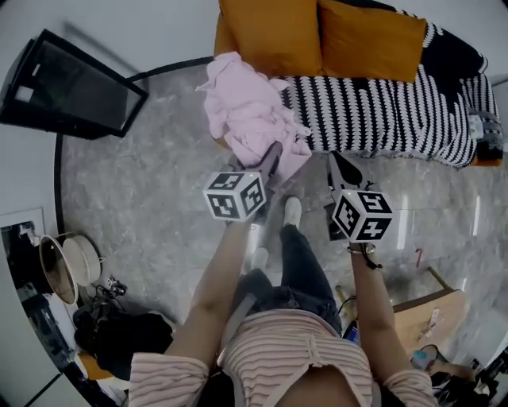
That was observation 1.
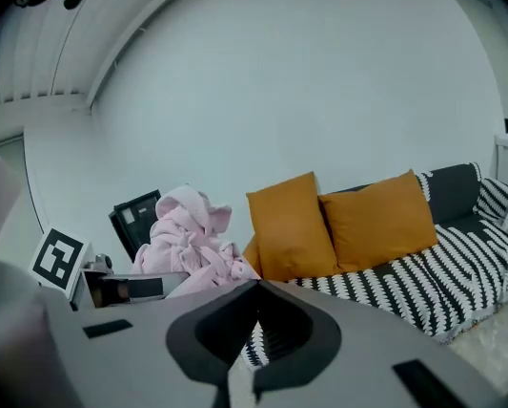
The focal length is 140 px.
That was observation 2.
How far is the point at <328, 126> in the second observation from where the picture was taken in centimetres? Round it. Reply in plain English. Looking through the camera, the point at <328, 126> in the second observation is about 60 centimeters away.
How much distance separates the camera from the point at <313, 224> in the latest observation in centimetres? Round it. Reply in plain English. The depth of the point at <313, 224> in the latest observation is 57 centimeters.
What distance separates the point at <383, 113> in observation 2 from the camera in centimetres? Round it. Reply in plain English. The z-distance from the camera to the point at <383, 113> in observation 2 is 47 centimeters.
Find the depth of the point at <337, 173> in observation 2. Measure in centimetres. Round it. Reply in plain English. The camera is separated from the point at <337, 173> in observation 2 by 65 centimeters.
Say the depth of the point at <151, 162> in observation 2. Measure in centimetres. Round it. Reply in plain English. The point at <151, 162> in observation 2 lies at roughly 108 centimeters from the camera.
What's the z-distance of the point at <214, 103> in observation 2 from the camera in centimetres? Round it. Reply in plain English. The scene depth at the point at <214, 103> in observation 2 is 75 centimeters.
